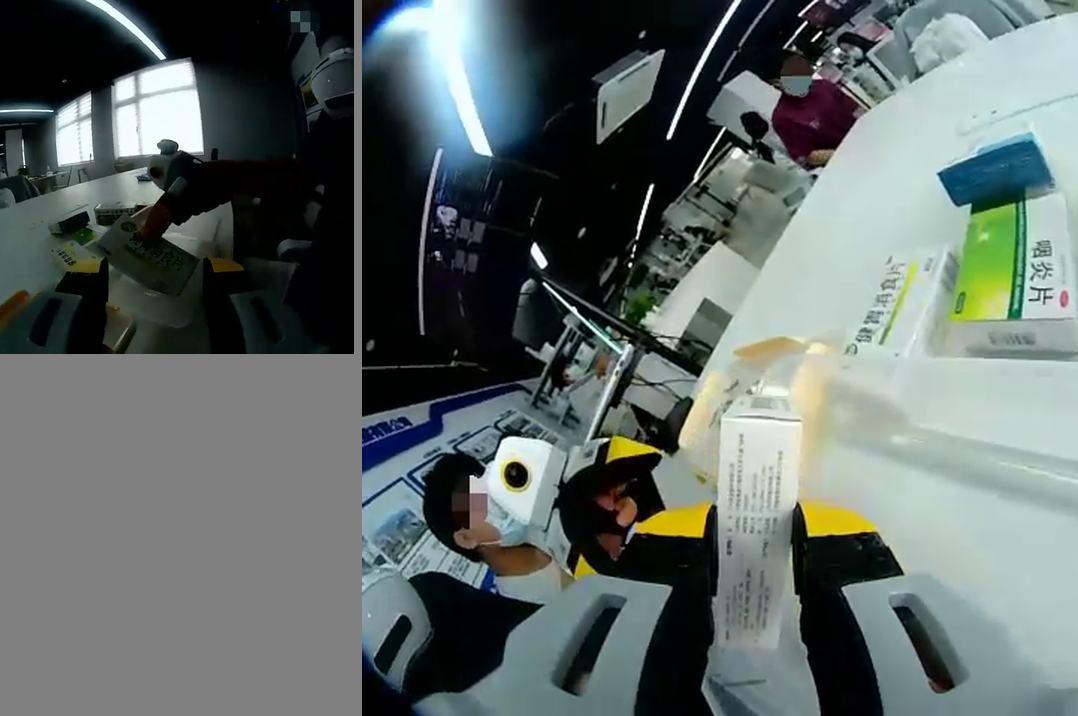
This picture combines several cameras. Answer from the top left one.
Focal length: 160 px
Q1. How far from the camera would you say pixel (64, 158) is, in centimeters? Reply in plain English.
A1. Pixel (64, 158) sits 349.7 centimeters from the camera.

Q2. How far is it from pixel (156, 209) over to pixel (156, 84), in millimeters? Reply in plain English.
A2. The estimated distance from pixel (156, 84) to pixel (156, 209) is 2897 millimeters.

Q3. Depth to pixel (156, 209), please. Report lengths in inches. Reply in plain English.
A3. From where the picture was taken, pixel (156, 209) is about 7.3 inches away.

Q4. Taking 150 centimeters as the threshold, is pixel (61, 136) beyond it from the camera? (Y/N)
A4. Y.

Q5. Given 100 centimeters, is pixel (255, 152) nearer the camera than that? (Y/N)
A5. N.

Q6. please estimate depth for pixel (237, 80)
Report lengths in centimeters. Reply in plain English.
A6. The estimated depth of pixel (237, 80) from the camera is 197.3 centimeters.

